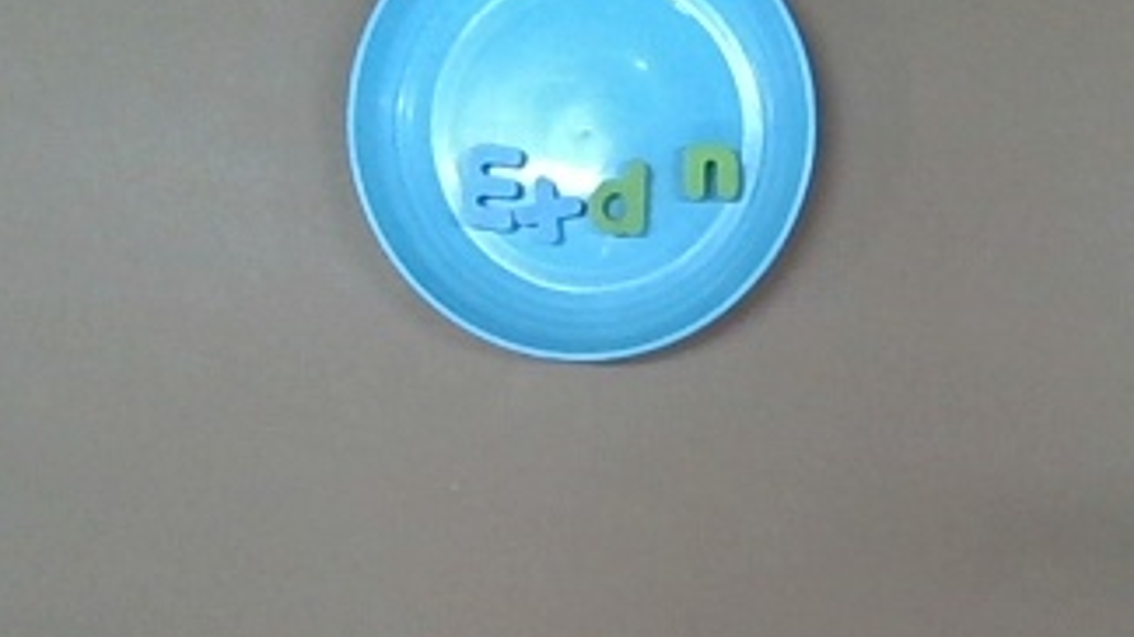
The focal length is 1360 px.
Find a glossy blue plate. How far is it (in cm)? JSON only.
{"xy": [582, 12], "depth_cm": 58.9}
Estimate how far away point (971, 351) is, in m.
0.606
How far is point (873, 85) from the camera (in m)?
0.595
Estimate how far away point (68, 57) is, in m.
0.602
